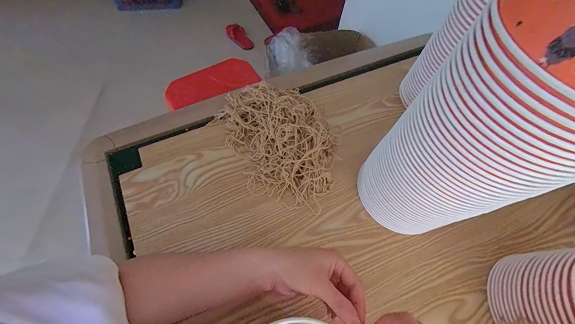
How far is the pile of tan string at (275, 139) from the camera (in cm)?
47.1
